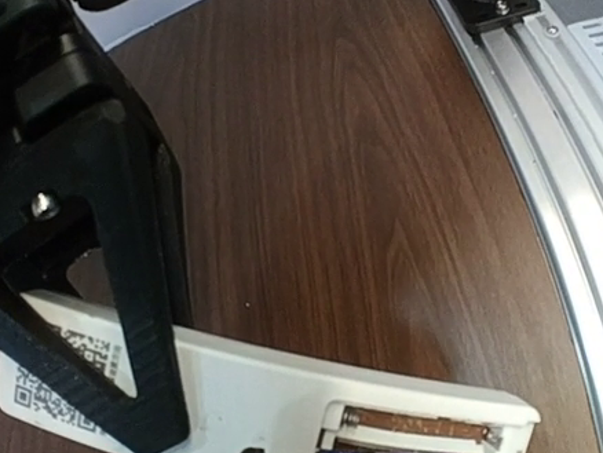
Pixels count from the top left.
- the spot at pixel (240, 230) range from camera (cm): 34.6
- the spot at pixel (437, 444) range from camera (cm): 11.1
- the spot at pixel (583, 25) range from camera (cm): 30.3
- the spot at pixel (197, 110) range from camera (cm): 43.5
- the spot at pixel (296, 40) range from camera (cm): 42.5
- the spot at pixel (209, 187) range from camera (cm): 38.0
